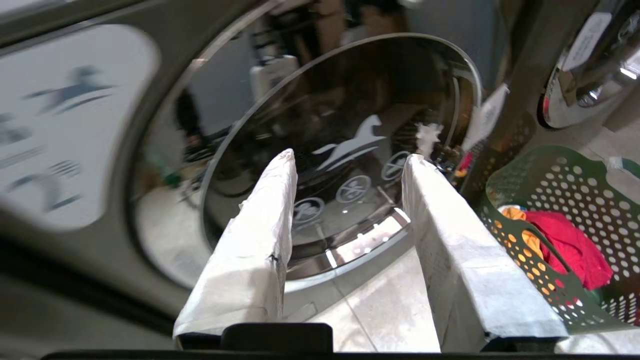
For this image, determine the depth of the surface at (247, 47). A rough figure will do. 28 cm
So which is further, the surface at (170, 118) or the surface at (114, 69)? the surface at (170, 118)
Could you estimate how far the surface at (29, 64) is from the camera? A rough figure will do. 20 cm
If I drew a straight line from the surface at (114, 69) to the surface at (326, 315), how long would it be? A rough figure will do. 85 cm
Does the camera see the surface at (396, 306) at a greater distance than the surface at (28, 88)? yes
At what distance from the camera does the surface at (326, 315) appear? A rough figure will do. 93 cm
